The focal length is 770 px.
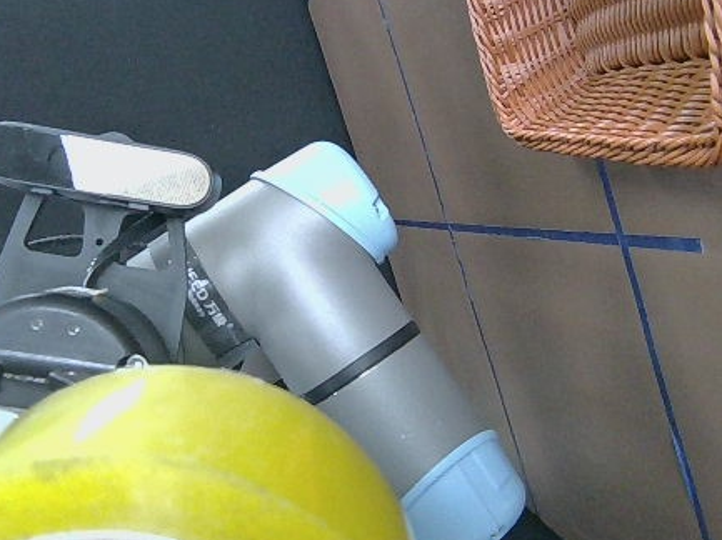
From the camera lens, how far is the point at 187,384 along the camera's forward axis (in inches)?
5.38

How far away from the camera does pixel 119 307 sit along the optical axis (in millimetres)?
295

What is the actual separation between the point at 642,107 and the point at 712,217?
0.299ft

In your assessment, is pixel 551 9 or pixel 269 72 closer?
pixel 551 9

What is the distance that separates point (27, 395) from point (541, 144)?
35.7 centimetres

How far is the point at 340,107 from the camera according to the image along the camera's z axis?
1348 mm

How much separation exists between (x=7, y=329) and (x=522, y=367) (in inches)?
27.54

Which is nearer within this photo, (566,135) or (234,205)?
(234,205)

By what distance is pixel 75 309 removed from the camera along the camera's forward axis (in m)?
0.279

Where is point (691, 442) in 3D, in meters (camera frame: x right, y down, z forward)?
(0.244, 0.128, 0.588)

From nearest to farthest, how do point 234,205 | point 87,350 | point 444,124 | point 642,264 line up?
point 87,350, point 234,205, point 642,264, point 444,124

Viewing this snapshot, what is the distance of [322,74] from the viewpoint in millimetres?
1334

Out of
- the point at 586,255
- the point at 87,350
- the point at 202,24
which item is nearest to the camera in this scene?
the point at 87,350

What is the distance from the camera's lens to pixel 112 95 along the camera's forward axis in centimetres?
126.6

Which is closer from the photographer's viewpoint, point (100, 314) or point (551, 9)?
point (100, 314)

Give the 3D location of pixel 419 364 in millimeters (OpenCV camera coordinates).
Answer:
(30, 48, 398)

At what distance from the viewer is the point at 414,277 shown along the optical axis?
1.256 m

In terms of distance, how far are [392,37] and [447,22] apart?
0.619 feet

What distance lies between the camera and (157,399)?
0.424ft

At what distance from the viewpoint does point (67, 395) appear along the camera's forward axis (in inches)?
5.30

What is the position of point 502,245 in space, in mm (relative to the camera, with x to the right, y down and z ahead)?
(150, -26, 824)

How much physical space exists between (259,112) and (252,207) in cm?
96.8

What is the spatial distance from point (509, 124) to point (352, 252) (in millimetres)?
199
